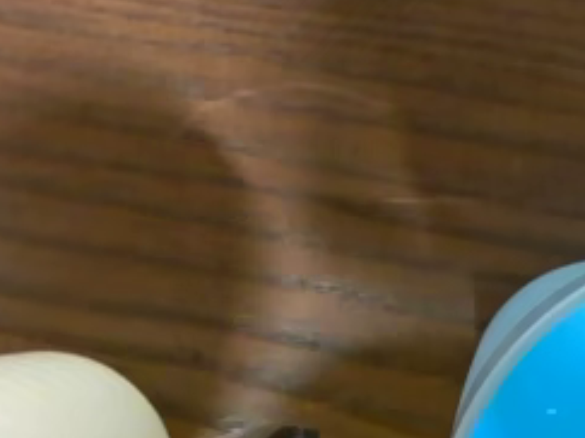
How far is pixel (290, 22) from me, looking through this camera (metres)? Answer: about 0.181 m
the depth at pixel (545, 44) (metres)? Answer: about 0.171 m
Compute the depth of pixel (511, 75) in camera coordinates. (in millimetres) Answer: about 173 mm
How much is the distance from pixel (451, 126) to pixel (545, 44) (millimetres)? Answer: about 29 mm
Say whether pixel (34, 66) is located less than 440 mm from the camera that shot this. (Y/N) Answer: Y
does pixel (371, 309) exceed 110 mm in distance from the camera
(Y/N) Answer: Y
